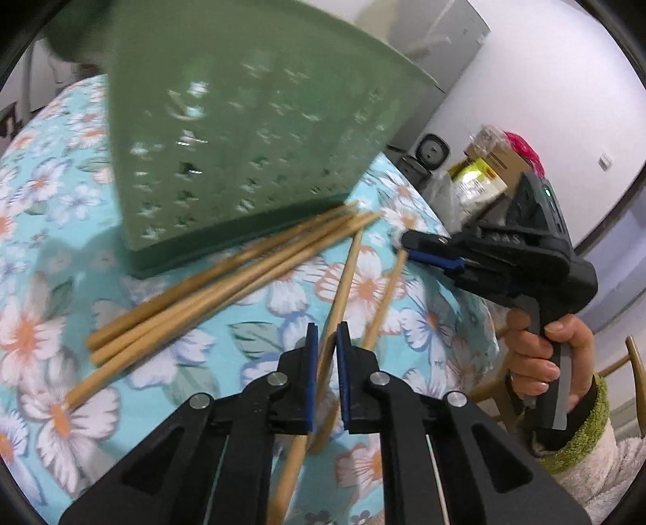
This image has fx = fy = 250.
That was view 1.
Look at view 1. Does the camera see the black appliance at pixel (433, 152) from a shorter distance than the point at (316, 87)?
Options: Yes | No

No

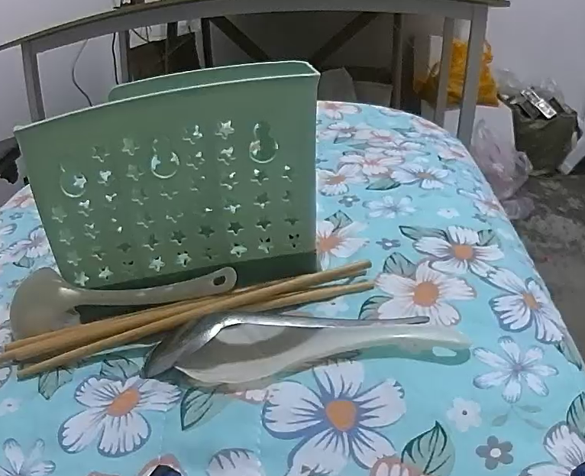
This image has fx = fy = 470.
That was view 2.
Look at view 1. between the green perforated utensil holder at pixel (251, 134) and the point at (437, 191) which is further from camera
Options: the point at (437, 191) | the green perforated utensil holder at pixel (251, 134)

the point at (437, 191)

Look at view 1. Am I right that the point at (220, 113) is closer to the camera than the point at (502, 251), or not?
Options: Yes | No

Yes

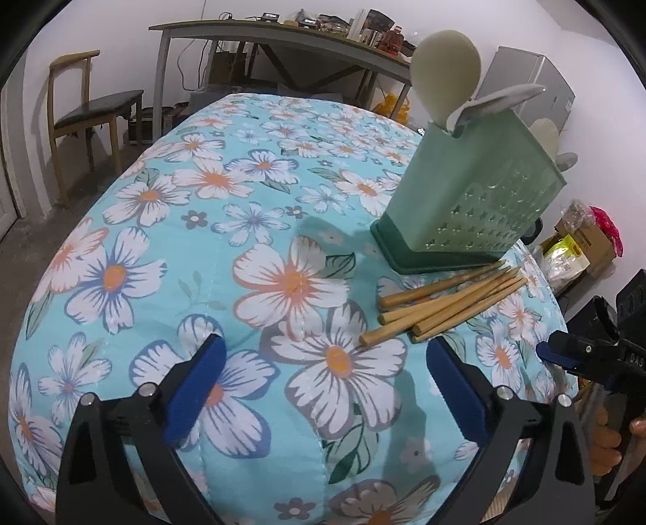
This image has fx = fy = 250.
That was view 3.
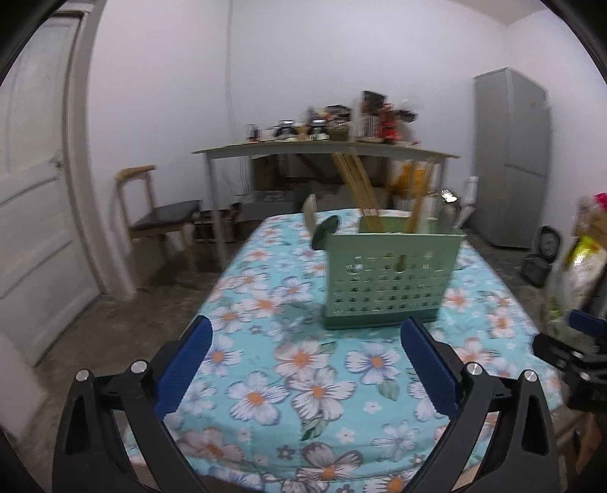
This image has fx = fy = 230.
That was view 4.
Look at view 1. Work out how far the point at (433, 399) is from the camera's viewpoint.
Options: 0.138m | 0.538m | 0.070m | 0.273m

0.070m

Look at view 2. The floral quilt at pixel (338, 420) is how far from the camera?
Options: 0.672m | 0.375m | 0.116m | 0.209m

0.209m

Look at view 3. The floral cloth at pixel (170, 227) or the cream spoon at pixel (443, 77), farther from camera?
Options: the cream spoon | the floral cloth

the floral cloth

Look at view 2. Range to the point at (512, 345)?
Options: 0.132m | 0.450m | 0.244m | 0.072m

0.244m

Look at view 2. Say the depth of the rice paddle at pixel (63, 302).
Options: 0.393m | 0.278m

0.278m

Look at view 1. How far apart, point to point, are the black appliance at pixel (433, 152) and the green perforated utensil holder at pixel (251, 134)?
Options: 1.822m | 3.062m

1.822m

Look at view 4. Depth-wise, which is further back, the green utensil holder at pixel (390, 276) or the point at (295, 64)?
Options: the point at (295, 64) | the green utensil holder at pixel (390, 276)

the point at (295, 64)

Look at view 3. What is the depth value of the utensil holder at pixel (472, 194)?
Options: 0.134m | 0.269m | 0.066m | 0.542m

0.134m

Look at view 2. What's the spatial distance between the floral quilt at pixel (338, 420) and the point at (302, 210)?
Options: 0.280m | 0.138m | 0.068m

0.138m

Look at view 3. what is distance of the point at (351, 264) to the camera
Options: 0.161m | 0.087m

0.161m

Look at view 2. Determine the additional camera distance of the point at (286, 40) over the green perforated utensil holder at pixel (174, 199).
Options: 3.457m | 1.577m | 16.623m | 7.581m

1.577m

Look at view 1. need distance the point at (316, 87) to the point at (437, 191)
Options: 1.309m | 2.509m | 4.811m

1.309m

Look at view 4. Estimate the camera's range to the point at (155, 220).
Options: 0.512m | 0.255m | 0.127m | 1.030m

1.030m

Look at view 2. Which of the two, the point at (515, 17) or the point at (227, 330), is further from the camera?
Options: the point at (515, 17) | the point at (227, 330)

the point at (515, 17)

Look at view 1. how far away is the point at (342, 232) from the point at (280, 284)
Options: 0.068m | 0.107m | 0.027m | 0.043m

0.068m

